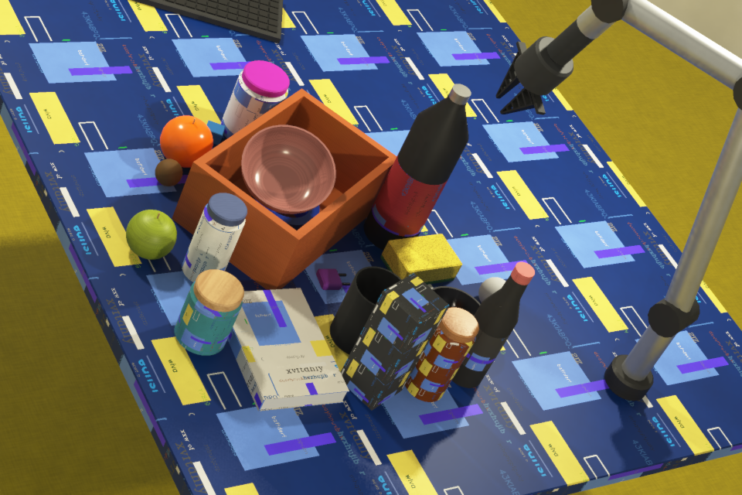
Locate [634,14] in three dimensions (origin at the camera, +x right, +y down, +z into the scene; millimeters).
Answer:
(379, -334, 2276)

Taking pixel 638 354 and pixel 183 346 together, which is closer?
pixel 183 346

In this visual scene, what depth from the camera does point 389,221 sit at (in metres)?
2.51

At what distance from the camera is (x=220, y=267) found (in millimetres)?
2323

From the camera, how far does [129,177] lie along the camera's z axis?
2.46 metres

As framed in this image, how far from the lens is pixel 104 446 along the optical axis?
2976 mm

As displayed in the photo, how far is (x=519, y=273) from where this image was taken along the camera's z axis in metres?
2.26

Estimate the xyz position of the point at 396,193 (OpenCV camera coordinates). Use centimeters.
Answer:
(4.0, -8.4, 248.0)

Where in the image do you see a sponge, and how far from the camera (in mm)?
(422,258), 2506 mm

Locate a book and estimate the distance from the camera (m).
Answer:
(284, 352), 2.272 m

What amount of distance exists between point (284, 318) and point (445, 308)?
0.26 metres

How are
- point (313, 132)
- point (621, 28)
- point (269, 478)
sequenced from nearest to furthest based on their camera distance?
point (269, 478), point (313, 132), point (621, 28)

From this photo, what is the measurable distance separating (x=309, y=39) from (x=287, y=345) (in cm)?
80.1

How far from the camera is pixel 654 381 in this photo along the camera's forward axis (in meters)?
2.56

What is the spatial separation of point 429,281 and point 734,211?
1.99m

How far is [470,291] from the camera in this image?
2.55 m

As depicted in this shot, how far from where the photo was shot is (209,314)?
218.4 centimetres

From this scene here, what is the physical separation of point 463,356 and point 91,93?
769mm
